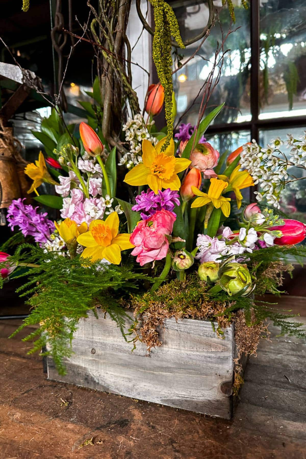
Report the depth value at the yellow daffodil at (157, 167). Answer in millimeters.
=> 563 millimeters
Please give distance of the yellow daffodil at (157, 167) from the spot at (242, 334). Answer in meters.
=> 0.243 meters
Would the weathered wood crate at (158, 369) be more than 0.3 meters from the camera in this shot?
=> Yes
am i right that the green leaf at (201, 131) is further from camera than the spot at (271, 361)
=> No
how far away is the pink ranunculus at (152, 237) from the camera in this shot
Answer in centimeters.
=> 51.6 centimeters
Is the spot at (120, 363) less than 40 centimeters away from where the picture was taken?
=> No
